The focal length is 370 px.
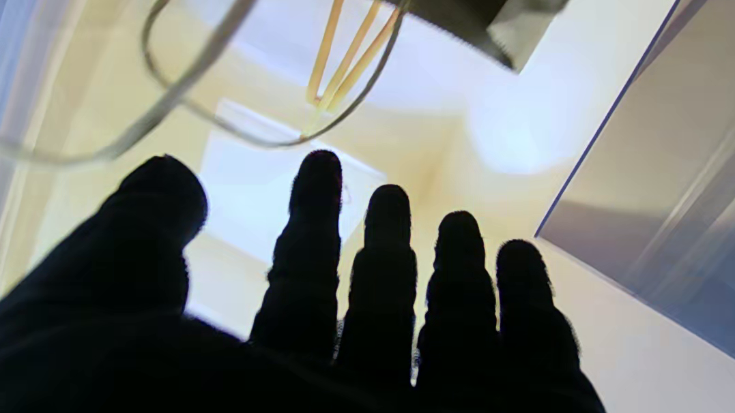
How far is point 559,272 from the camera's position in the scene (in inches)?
18.92

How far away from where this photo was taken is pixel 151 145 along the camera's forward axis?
484 mm

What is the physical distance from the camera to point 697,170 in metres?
0.434

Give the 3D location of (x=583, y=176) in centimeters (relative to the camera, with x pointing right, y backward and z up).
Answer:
(27.2, -47.6, 3.9)

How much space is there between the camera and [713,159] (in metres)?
0.428

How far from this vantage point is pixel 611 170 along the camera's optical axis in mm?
466

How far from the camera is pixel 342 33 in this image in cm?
47.1

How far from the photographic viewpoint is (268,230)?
497 mm

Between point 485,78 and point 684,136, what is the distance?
23.6 centimetres

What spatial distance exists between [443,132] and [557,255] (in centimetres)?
21.3

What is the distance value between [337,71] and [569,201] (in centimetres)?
34.0

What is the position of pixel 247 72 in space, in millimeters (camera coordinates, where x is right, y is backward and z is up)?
(-155, -472, 174)

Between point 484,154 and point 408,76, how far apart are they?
0.138m

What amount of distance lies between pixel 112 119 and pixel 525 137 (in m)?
0.540

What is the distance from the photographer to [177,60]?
1.551 feet

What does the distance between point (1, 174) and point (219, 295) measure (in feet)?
1.146

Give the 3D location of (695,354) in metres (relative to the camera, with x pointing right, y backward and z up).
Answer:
(0.397, -0.462, -0.180)

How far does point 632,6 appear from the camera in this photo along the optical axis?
1.434 feet
